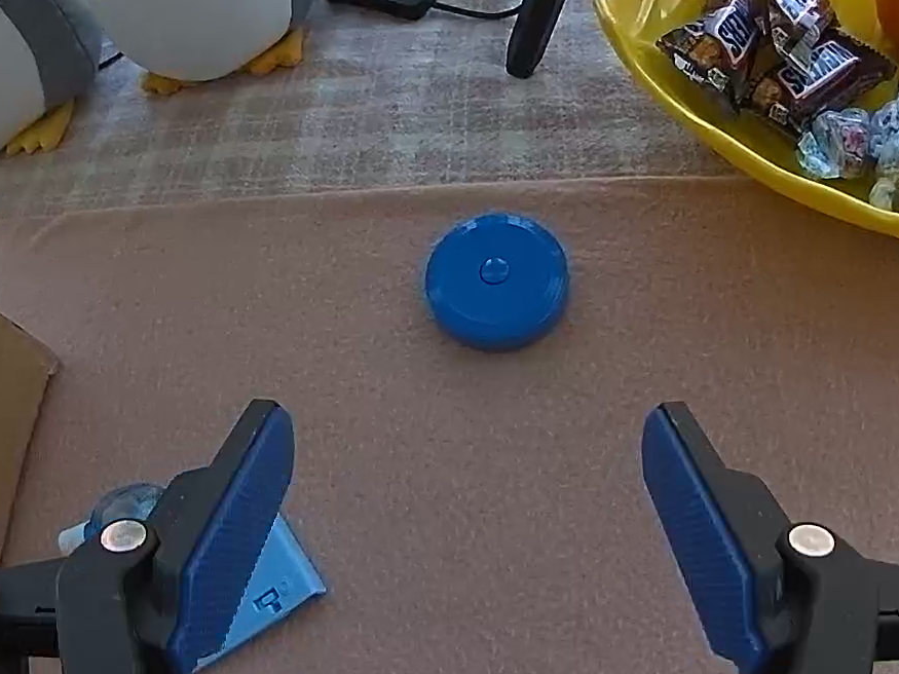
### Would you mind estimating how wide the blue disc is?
Something like 50 millimetres.

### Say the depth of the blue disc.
Roughly 216 millimetres.

